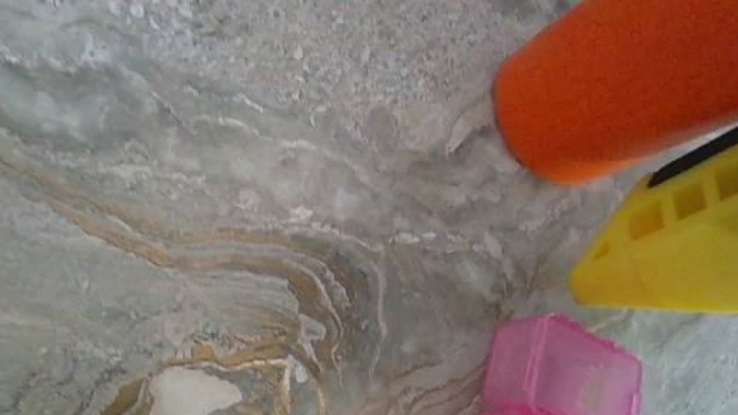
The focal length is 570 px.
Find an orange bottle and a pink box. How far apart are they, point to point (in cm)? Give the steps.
Orange bottle: at (651, 65), depth: about 14.3 cm
Pink box: at (553, 371), depth: about 15.1 cm
Offset across the image: about 8.3 cm
Depth offset = 15.1 - 14.3 = 0.8 cm
Distance = sqrt(offset across the image^2 + depth offset^2) = sqrt(8.3^2 + 0.8^2) = 8.3 cm
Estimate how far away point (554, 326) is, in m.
0.154
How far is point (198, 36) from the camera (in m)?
0.154
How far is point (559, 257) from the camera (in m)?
0.190
